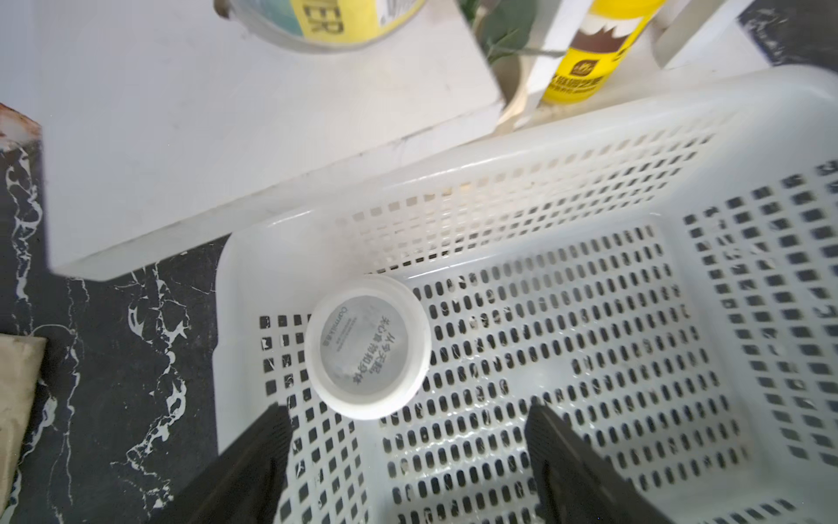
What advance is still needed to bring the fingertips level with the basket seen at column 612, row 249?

0.150 meters

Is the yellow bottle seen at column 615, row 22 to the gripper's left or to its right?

right

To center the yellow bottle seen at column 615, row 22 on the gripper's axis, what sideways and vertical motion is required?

right by 0.126 meters; up by 0.126 meters

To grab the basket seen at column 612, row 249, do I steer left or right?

right

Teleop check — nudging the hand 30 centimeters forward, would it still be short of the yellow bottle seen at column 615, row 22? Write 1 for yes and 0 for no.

0

